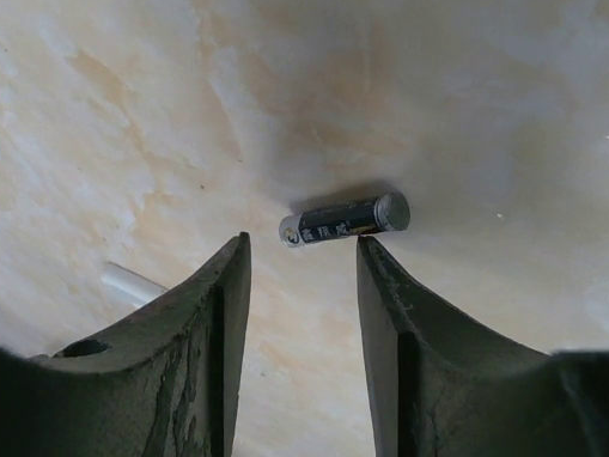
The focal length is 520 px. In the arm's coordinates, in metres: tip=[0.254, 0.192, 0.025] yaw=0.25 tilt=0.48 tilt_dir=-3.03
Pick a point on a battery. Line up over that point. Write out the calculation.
Battery: at (375, 214)
Spot straight below the gripper: (312, 230)
Gap right in the image: about 0.018 m
Gap up in the image: about 0.016 m
Image right, in the arm's axes = (cos(yaw), sin(yaw)) = (cos(0.25), sin(0.25)) = (0.969, 0.247)
Image up, in the arm's axes = (-sin(yaw), cos(yaw)) = (-0.247, 0.969)
Move = gap right * image right + gap up * image up = 0.018 * (0.969, 0.247) + 0.016 * (-0.247, 0.969) = (0.013, 0.020) m
Target = tip + move = (0.254, 0.192) + (0.013, 0.020) = (0.267, 0.212) m
Length of the move = sqrt(0.013^2 + 0.020^2) = 0.024 m
Lined up before the move (within 0.02 m)? 0.024 >= 0.02, so no
